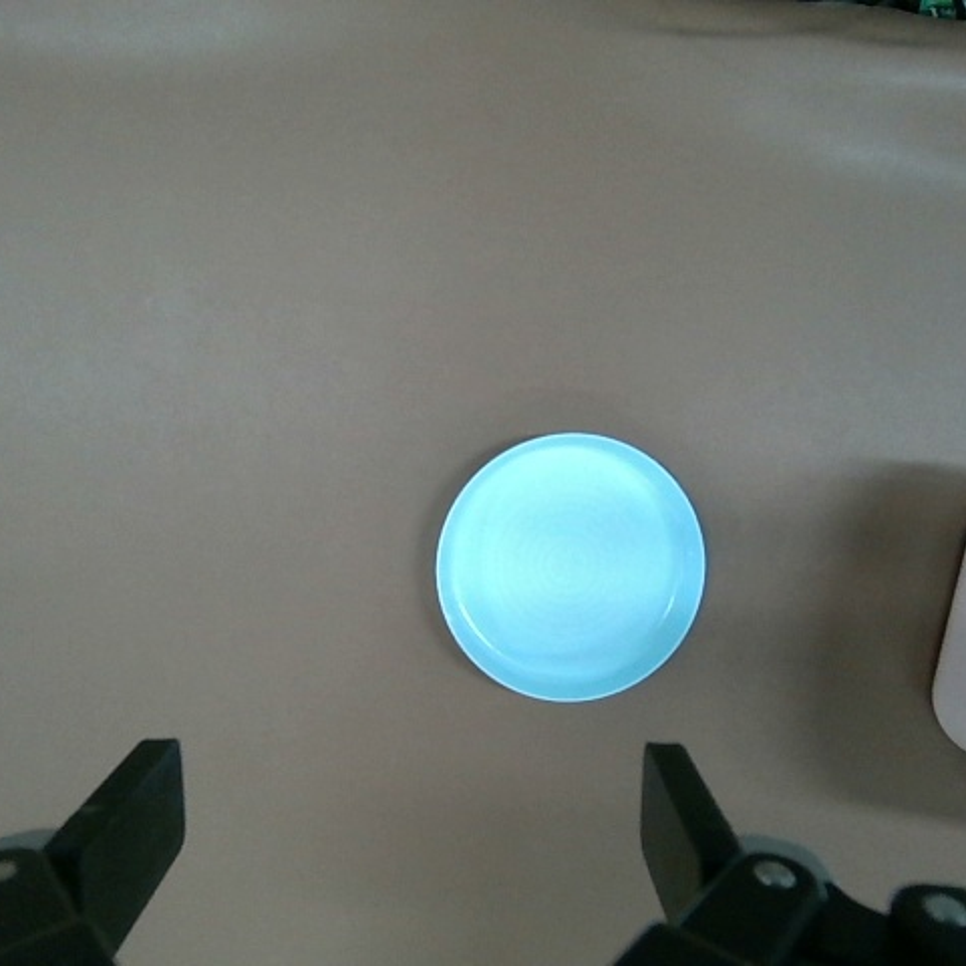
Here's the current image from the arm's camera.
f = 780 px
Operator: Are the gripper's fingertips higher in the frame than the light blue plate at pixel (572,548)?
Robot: no
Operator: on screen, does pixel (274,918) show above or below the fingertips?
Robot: below
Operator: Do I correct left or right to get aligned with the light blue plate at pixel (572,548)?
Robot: right
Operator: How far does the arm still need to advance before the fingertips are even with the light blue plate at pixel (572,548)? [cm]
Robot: 38.5
